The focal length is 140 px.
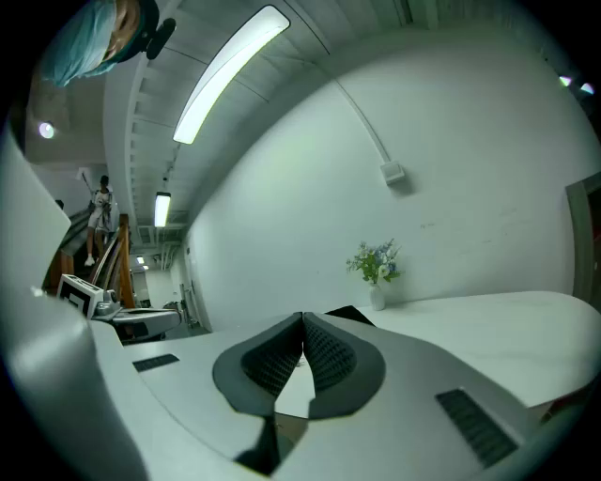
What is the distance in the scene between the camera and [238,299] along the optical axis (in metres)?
1.466

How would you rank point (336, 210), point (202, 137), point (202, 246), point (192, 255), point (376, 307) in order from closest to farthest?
point (376, 307)
point (336, 210)
point (202, 137)
point (202, 246)
point (192, 255)

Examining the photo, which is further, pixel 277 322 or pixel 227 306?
pixel 227 306

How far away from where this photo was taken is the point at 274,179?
3.405 ft

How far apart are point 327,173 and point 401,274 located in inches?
26.45

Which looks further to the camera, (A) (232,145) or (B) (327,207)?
(A) (232,145)

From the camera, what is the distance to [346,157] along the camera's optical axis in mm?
706

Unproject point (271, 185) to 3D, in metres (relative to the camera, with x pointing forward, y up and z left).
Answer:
(1.056, 0.445, 0.246)

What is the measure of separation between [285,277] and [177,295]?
4.674 m

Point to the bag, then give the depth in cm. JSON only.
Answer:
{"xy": [349, 315], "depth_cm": 60.7}

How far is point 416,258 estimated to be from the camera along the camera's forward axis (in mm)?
536

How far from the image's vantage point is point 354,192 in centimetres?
69.5

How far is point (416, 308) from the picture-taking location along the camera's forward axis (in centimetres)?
47.0

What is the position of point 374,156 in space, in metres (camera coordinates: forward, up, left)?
(0.618, 0.440, -0.364)

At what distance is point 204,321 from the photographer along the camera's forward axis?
262.3 centimetres

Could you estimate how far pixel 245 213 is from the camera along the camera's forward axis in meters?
1.283

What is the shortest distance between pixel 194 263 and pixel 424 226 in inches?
140.08

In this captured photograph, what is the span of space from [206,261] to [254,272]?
142.7cm
